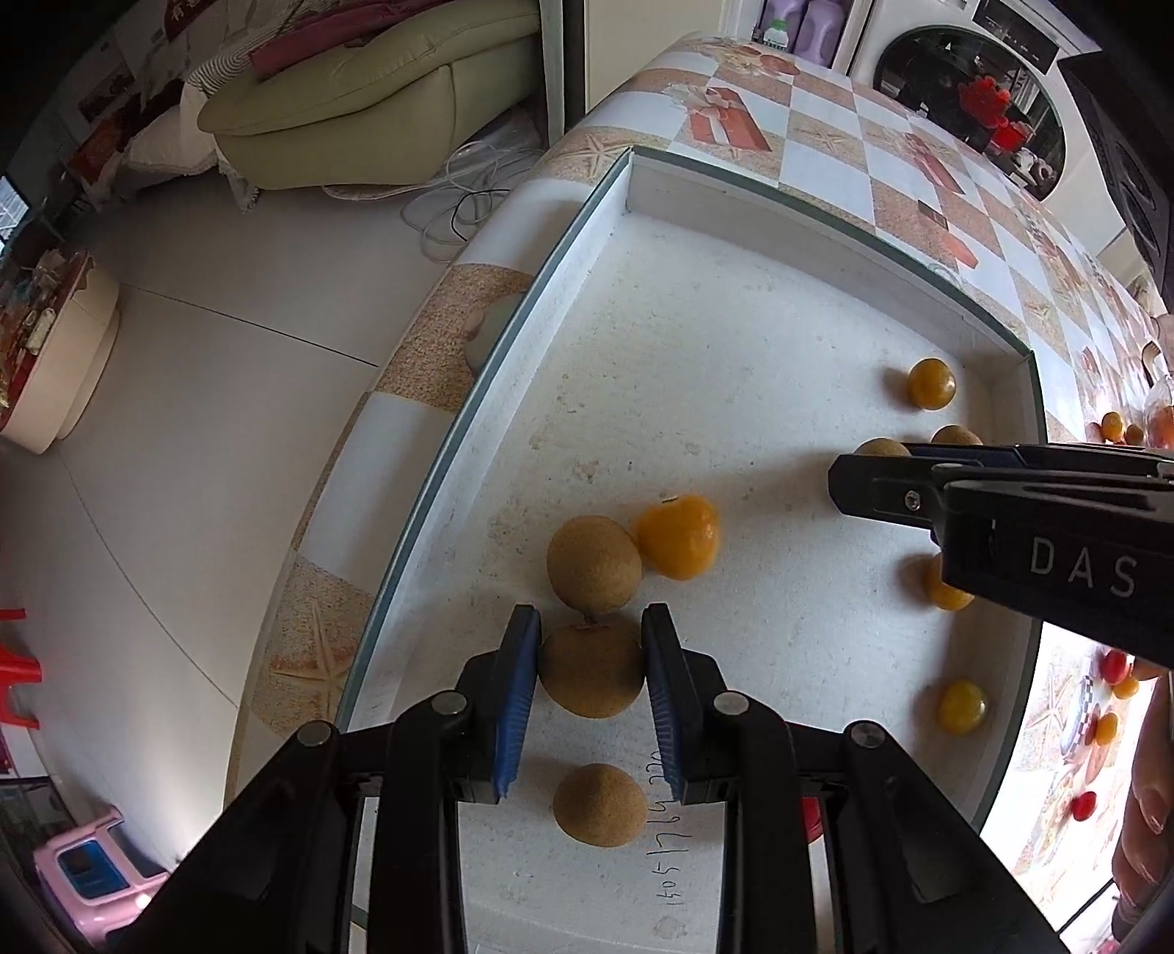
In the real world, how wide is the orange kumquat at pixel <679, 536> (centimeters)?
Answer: 2.3 cm.
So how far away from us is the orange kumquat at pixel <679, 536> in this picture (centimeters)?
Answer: 11.6 cm.
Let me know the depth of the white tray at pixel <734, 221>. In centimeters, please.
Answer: 16.0 cm.
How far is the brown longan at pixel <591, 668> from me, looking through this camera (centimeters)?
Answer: 10.5 cm.
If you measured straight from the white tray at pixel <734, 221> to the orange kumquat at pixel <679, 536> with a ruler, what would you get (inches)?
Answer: 5.6 in.
